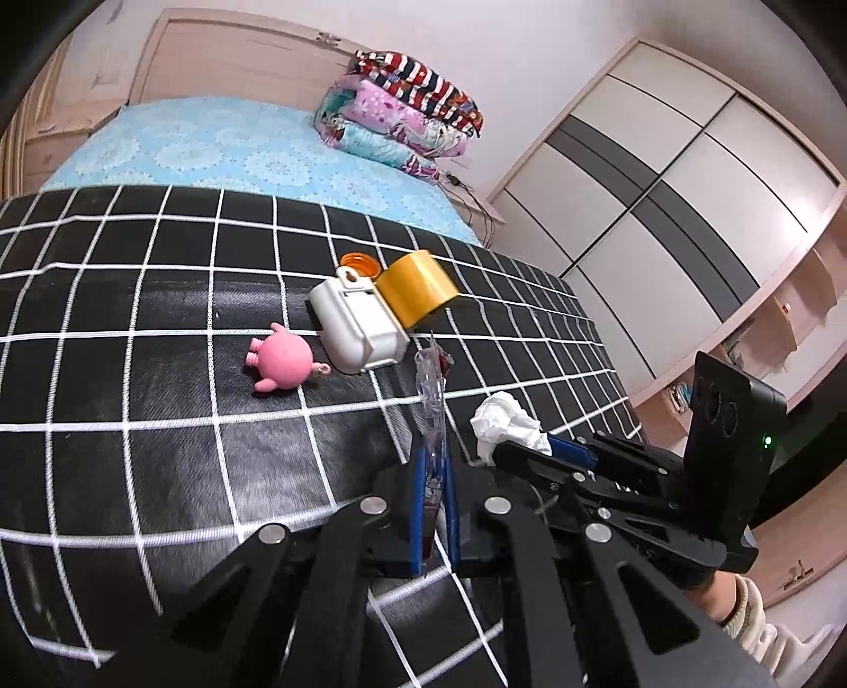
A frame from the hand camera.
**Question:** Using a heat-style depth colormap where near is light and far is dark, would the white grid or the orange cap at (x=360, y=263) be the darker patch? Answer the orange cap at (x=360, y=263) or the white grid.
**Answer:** the orange cap

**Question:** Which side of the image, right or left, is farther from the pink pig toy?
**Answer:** right

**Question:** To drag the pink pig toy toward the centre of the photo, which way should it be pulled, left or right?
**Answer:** right

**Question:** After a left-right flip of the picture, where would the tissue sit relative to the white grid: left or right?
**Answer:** left

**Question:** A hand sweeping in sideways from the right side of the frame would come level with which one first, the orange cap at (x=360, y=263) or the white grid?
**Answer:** the orange cap

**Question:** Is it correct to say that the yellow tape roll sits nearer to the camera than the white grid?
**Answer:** no

